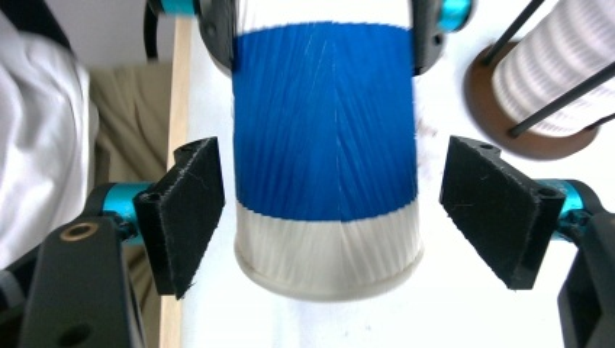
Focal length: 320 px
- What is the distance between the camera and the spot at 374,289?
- 0.089 m
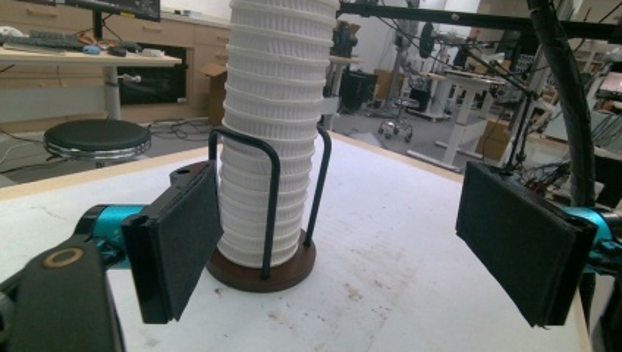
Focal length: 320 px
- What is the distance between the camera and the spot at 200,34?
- 2.638 m
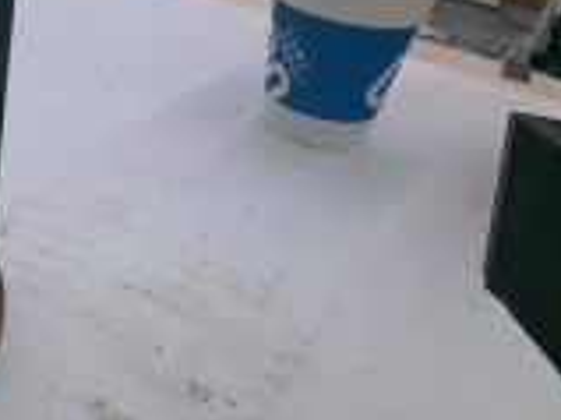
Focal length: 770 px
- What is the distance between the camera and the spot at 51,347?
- 0.237 m
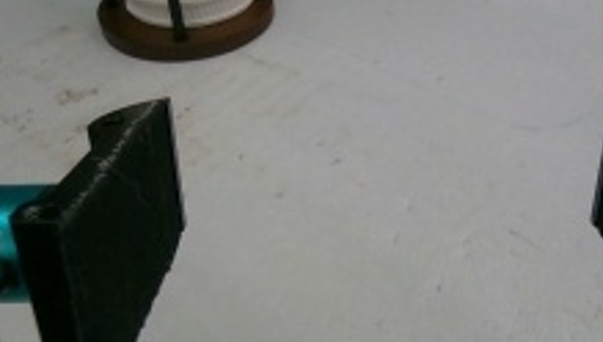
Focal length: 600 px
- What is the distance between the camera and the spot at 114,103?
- 0.317 m
